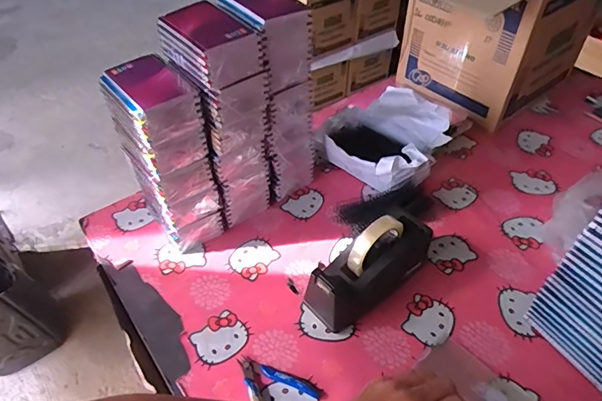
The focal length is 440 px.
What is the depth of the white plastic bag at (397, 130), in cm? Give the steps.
Edges: (327, 119), (424, 178)
Actual size ≈ 22.0 cm
Size in the image = sqrt((424 - 327)^2 + (178 - 119)^2) = 114 px
Distance from the camera = focal length * actual size / size in the image = 440 * 22.0 / 114 = 84.9 cm
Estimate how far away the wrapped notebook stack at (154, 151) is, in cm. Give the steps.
Edges: (138, 57), (204, 242)
Actual size ≈ 31.3 cm
Size in the image = sqrt((204 - 138)^2 + (242 - 57)^2) = 196 px
Distance from the camera = focal length * actual size / size in the image = 440 * 31.3 / 196 = 70.3 cm
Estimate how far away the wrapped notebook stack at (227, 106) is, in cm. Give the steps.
Edges: (191, 4), (267, 207)
Actual size ≈ 35.1 cm
Size in the image = sqrt((267 - 191)^2 + (207 - 4)^2) = 217 px
Distance from the camera = focal length * actual size / size in the image = 440 * 35.1 / 217 = 71.2 cm
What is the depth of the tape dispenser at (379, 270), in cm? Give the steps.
Edges: (312, 313), (425, 224)
Actual size ≈ 21.9 cm
Size in the image = sqrt((425 - 312)^2 + (313 - 224)^2) = 144 px
Distance from the camera = focal length * actual size / size in the image = 440 * 21.9 / 144 = 66.9 cm
